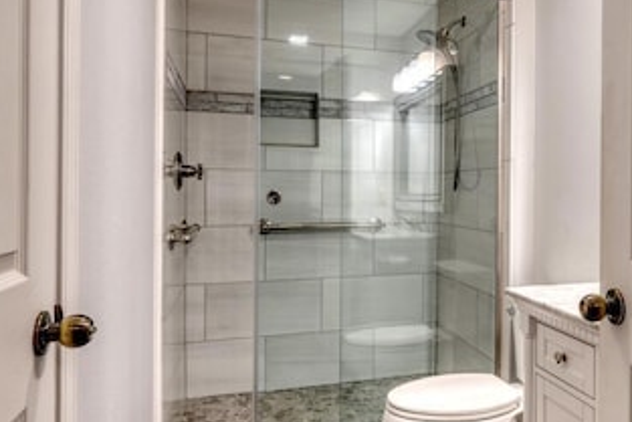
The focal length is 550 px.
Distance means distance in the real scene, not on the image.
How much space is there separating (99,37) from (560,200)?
5.31 feet

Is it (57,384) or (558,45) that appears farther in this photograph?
(558,45)

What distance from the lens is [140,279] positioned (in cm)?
179

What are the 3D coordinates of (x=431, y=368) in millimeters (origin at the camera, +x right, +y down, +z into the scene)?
(556, 739, 2546)

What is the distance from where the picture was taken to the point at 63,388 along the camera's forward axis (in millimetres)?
975

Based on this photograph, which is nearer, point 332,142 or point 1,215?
point 1,215

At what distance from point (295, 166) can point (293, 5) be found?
68 cm

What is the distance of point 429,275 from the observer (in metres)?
2.57

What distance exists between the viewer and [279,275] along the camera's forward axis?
2526 millimetres

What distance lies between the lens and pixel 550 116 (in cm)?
207

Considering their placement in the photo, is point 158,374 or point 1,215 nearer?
point 1,215

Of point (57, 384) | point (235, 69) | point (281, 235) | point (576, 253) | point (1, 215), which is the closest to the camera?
point (1, 215)

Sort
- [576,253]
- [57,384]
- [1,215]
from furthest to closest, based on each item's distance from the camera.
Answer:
1. [576,253]
2. [57,384]
3. [1,215]

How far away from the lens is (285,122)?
8.05 feet

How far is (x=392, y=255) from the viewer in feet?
8.39

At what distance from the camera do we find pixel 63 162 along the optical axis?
95 cm

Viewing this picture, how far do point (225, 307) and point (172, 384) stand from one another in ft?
2.09

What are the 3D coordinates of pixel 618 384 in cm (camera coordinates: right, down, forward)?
(52, 30, 86)

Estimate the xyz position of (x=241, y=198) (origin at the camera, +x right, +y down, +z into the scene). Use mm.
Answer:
(-354, -69, 3092)

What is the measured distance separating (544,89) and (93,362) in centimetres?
182

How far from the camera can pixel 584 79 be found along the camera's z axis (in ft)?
5.99

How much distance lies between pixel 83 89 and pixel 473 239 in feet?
5.88

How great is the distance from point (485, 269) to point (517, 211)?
313 millimetres
